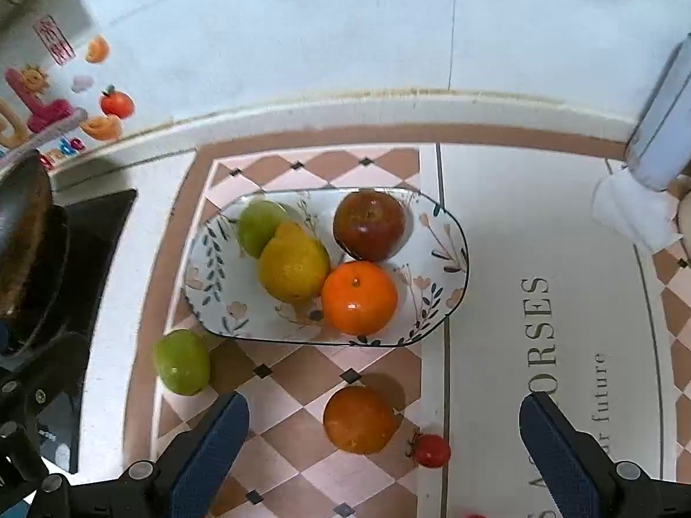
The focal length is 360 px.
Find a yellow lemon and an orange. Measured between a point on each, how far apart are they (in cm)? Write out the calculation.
Yellow lemon: pixel (292, 261), depth ≈ 28.2 cm
Orange: pixel (357, 295), depth ≈ 27.6 cm
Difference across the image ≈ 5.9 cm
Depth difference = 28.2 − 27.6 = 0.6 cm
Distance = √(difference across the image² + depth difference²) = √(5.9² + 0.6²) = 5.9 cm
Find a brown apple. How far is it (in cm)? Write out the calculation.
Location: (370, 216)
Edges: (333, 219), (404, 231)
Span in pixels = √((404 − 333)² + (231 − 219)²) = 72 px
Real span ≈ 6.1 cm
Depth = focal length × real span ÷ span in pixels = 360 × 6.1 ÷ 72 = 30.5 cm
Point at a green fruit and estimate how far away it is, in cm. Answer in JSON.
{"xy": [182, 361], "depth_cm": 27.9}
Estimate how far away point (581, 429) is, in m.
0.274
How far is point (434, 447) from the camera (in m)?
0.261
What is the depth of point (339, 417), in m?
0.249
